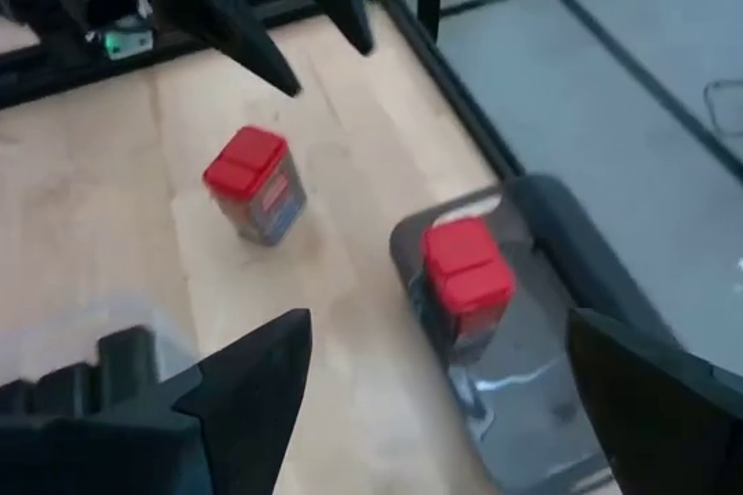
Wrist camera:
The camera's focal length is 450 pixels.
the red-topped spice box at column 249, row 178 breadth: 8.2cm
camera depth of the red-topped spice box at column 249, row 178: 33.8cm
